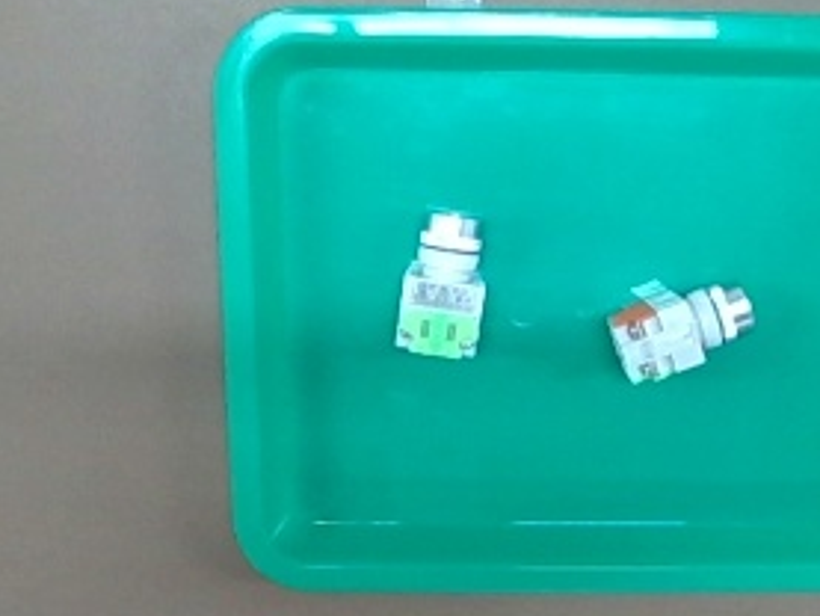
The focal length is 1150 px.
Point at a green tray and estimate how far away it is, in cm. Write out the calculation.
Position in the image: (782, 158)
Endpoints: (597, 13), (597, 590)
Size in the image = 590 - 13 = 577 px
Actual size ≈ 26.1 cm
Depth = focal length · actual size / size in the image = 1150 · 26.1 / 577 = 52.0 cm
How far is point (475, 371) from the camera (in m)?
0.548
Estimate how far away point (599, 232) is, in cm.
53.3
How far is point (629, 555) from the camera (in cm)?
55.4
